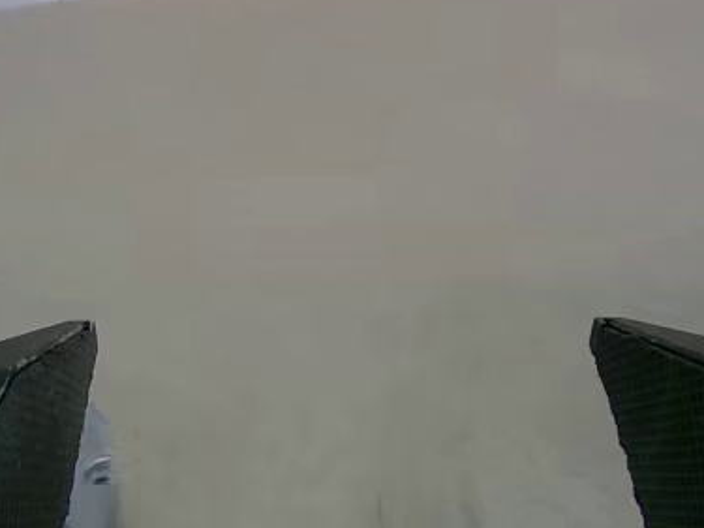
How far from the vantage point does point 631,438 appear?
0.097 meters

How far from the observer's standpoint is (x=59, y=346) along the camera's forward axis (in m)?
0.084

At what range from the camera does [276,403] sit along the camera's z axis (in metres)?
0.203

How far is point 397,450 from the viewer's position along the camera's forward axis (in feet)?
0.627

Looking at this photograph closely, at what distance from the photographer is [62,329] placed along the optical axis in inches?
3.62

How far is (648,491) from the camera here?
0.303 ft

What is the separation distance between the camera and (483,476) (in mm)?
185

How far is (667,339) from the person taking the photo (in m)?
0.091

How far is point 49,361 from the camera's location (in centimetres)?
8.0
